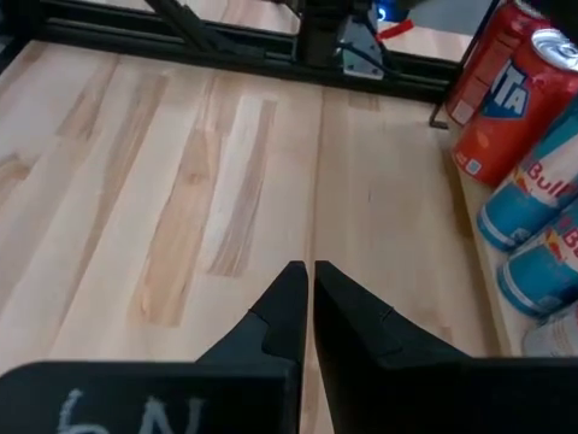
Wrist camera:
The estimated depth of pixel (228, 316) from the camera is 31.3 centimeters.
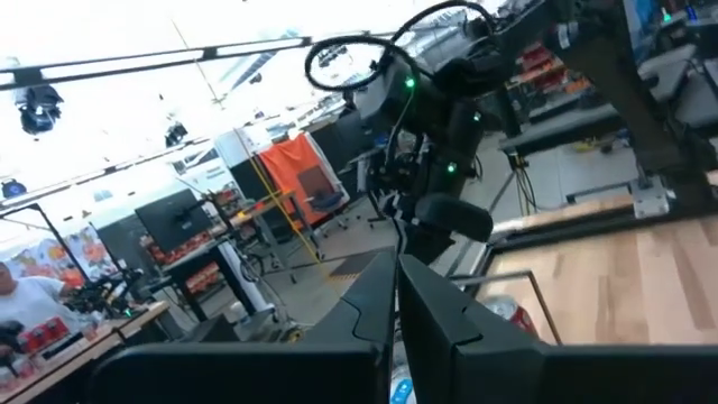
The estimated depth of pixel (491, 317) from the camera is 6.7 centimeters.
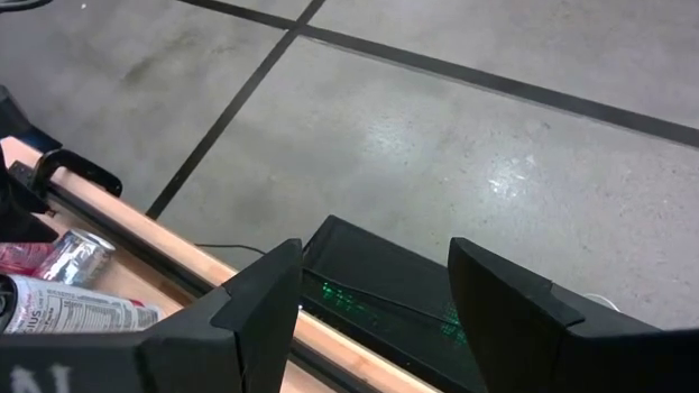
The estimated depth of pixel (251, 151) from the camera is 156.5 centimeters.
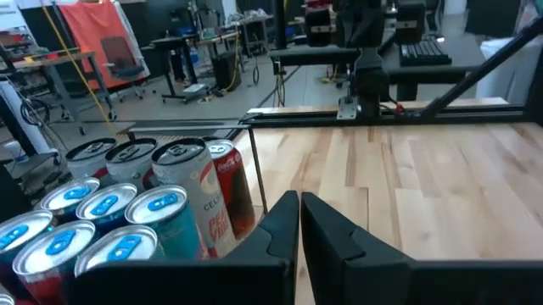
The estimated depth of pixel (175, 115) from the camera is 390.6 centimeters.
